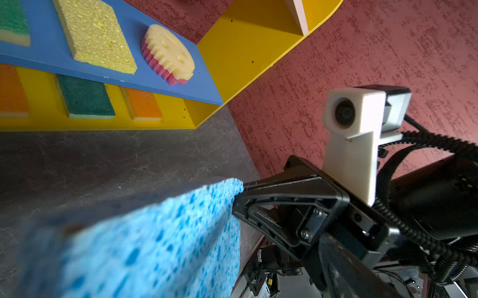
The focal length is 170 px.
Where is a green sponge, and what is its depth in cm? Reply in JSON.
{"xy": [83, 94], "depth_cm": 31.3}
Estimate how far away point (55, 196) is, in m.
0.25
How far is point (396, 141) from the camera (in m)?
0.13
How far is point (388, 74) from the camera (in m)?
0.59
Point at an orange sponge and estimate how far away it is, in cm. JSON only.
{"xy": [142, 102], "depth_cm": 40.9}
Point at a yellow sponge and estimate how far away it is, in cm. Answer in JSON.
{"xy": [95, 37], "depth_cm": 23.3}
